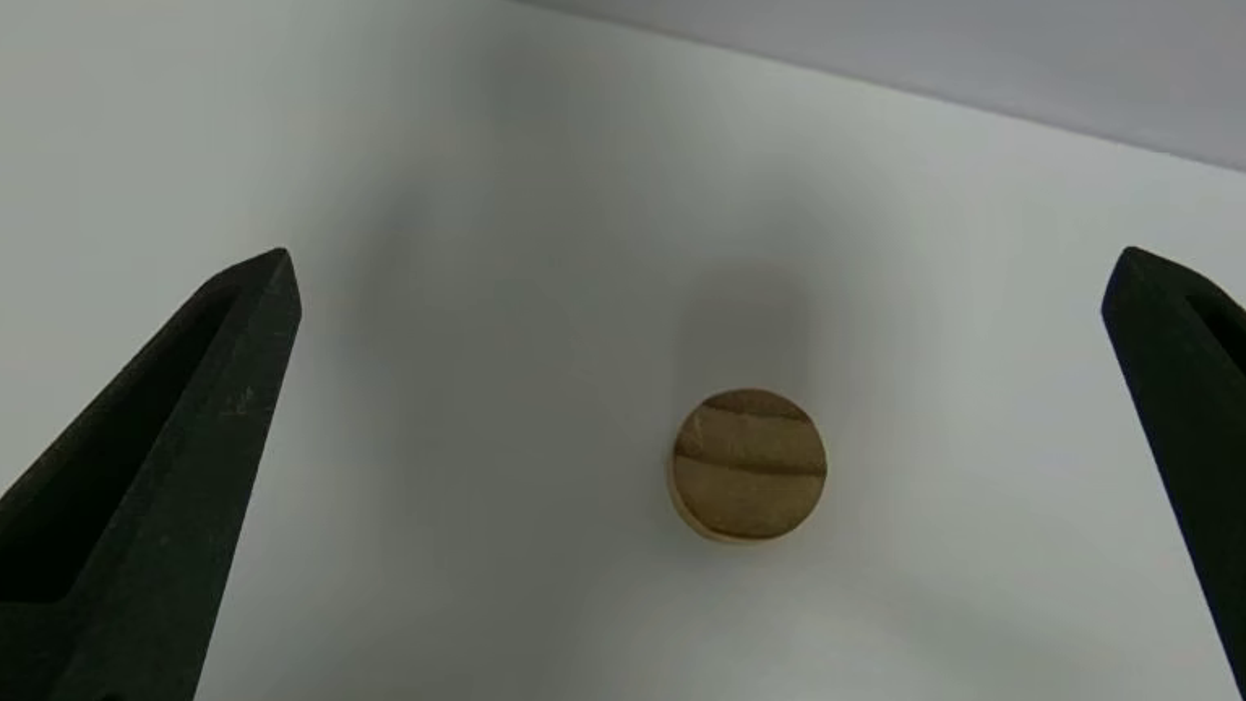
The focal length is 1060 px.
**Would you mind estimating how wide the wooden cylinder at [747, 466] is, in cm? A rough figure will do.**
Probably around 4 cm.

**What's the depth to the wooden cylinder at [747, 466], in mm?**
The camera is 237 mm from the wooden cylinder at [747, 466].

